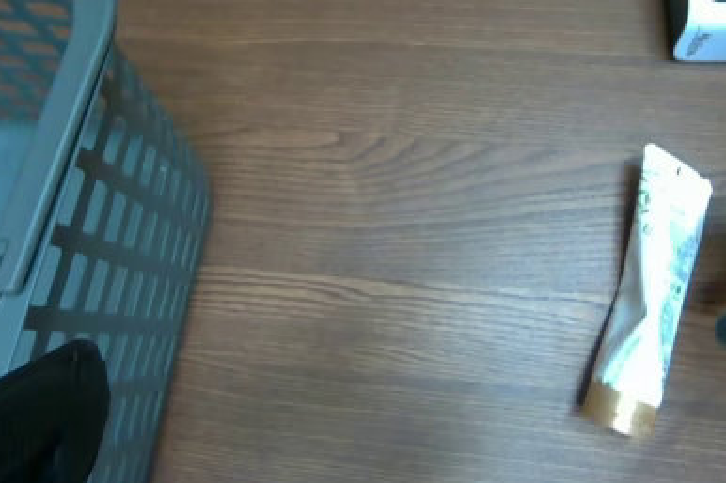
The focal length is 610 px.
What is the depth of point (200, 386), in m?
0.47
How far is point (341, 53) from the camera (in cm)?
55.9
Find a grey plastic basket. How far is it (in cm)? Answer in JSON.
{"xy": [6, 249], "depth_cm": 23.0}
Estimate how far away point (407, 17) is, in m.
0.57
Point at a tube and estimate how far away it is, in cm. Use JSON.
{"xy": [625, 393], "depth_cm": 43.7}
